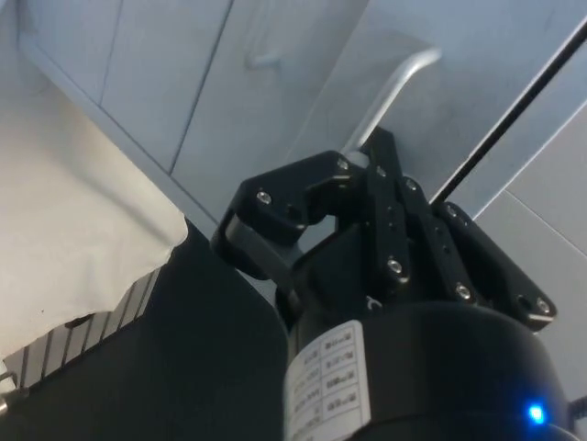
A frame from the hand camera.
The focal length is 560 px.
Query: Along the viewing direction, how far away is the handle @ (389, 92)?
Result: 24.5cm
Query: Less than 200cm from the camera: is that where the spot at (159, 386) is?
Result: yep
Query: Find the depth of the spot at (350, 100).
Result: 27.6cm
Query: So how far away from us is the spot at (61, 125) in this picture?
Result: 53.2cm
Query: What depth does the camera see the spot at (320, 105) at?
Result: 28.9cm
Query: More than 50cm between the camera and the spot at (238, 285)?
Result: yep
